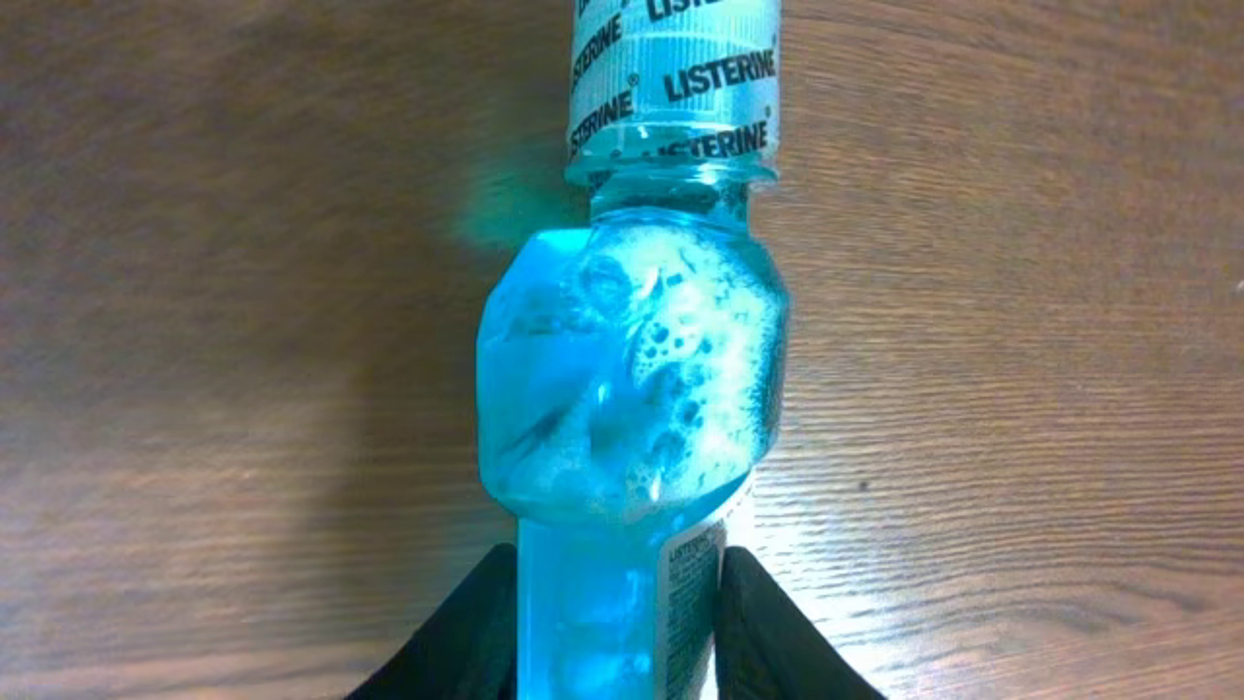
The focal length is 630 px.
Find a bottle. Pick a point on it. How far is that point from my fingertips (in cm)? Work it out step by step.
Where the fingertips would meet: pixel (615, 579), depth ≈ 9.5 cm
Bottle: pixel (632, 349), depth ≈ 6.7 cm
Forward = object depth − fingertip depth = 6.7 − 9.5 = -2.8 cm
Right of the fingertips ≈ 0.2 cm
Down from the fingertips ≈ -3.5 cm
Straight-line distance = √(forward² + right² + down²) = √((-2.8)² + 0.2² + (-3.5)²) = 4.5 cm
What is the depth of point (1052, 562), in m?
0.193
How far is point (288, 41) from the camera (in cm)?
11.1
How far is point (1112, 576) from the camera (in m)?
0.203
